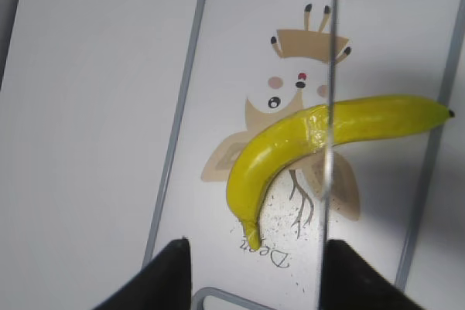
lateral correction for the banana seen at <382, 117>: Right.
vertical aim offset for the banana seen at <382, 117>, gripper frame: Up 1.2cm.
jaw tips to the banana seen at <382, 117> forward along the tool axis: 16.4cm.
